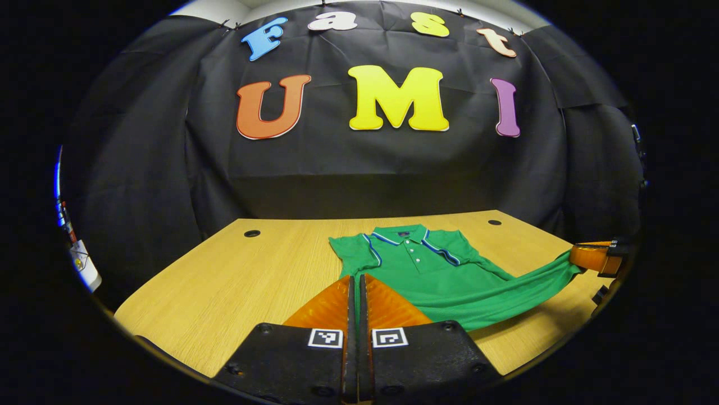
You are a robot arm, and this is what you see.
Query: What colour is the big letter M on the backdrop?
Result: Yellow
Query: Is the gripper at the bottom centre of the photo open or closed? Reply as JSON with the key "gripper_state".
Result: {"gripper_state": "closed"}
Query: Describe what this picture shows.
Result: A fisheye view shows a gripper in front of a wooden table with a green polo shirt on it, and a black backdrop behind with colourful letters spelling "Fast UMI".
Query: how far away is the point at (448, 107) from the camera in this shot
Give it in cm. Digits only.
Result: 49.2
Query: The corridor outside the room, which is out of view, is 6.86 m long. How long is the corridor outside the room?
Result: 6.86 m
